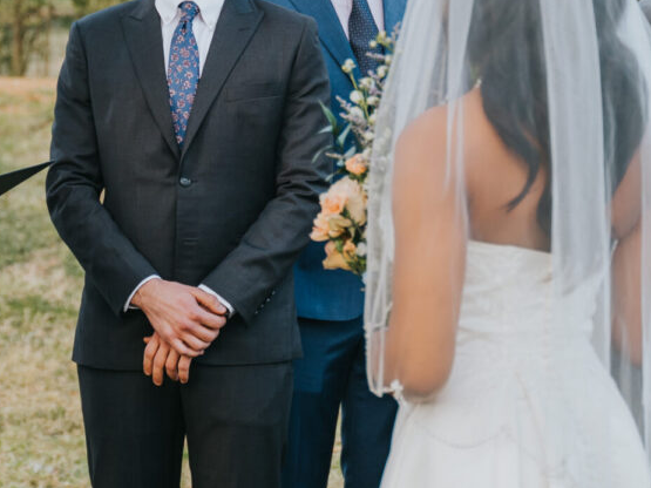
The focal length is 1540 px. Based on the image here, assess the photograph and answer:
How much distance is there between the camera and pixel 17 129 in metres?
14.2

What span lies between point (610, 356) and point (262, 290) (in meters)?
1.12

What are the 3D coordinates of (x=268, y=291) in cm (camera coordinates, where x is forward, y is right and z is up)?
(389, -15, -12)

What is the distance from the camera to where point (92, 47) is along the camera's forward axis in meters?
4.05

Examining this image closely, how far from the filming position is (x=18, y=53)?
17576mm

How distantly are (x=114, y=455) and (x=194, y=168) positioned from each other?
0.77 metres

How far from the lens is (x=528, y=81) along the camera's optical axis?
2837 millimetres

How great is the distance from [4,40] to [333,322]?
13.9 m

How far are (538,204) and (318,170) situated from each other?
4.19 ft

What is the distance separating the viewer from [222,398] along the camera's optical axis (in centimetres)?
390

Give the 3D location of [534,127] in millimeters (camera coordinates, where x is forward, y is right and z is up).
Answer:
(2847, 382, 215)

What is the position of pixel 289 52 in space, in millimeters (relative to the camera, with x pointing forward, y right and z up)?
(4066, -97, 508)

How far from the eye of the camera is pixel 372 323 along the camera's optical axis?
3.03 metres

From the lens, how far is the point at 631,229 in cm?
300

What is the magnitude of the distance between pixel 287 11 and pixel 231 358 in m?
0.95

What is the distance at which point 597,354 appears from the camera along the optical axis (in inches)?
117

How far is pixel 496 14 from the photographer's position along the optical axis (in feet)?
9.36

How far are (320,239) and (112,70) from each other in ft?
2.97
